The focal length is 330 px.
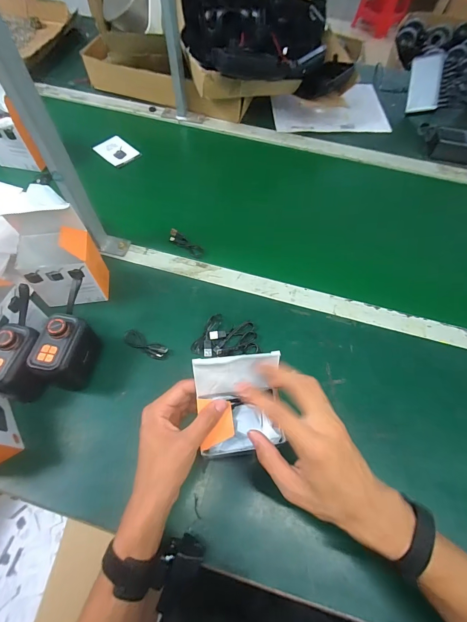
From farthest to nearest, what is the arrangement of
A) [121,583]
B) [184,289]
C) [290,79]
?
[290,79] > [184,289] > [121,583]

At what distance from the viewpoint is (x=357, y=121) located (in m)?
0.84

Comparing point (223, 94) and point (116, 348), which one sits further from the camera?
point (223, 94)

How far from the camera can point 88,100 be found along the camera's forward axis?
84.1cm

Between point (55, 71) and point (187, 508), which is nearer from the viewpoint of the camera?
point (187, 508)

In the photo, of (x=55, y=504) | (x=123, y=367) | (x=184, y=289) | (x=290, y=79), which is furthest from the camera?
(x=290, y=79)

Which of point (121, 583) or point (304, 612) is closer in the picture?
point (121, 583)

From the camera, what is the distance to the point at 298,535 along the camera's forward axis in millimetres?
410

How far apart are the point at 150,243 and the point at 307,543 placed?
72.8 cm

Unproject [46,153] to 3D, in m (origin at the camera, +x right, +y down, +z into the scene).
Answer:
(-0.259, -0.217, 0.450)

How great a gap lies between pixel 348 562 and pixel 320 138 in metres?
0.86

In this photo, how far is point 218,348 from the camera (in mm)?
524

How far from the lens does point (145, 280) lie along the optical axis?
1.954 ft

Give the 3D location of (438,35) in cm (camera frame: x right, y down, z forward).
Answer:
(108.0, -145.6, 171.7)

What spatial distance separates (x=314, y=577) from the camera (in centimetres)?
39.2

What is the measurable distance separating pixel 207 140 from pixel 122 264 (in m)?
0.43

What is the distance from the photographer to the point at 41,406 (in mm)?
471

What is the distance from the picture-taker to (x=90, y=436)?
463 mm

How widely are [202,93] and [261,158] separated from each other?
200 millimetres

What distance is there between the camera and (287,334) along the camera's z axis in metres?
0.55

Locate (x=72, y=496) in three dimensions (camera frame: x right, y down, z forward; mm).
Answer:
(-209, 240, 421)

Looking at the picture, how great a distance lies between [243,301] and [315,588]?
40.1 cm

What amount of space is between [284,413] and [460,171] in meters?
0.80
